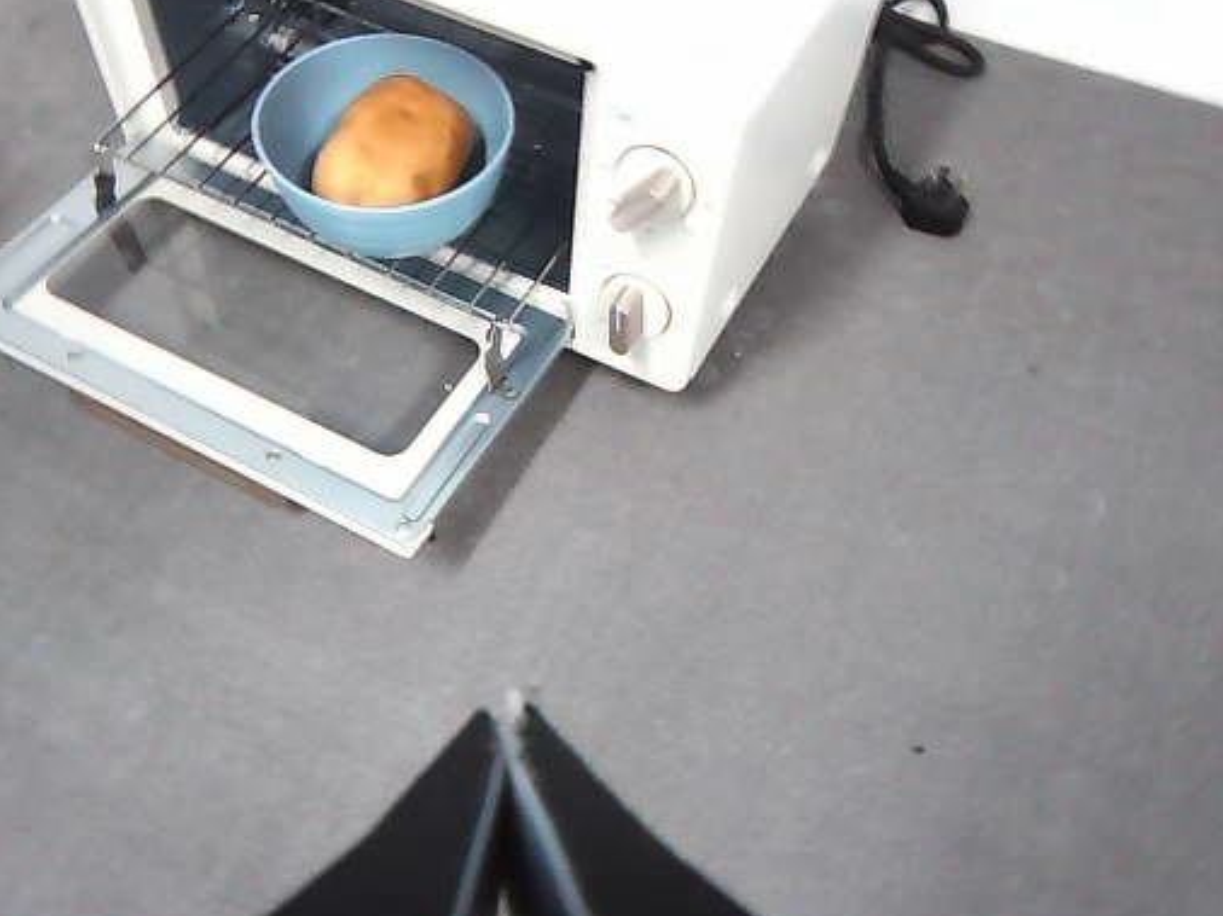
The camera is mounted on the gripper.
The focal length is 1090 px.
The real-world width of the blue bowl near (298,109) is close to 11.7 cm.
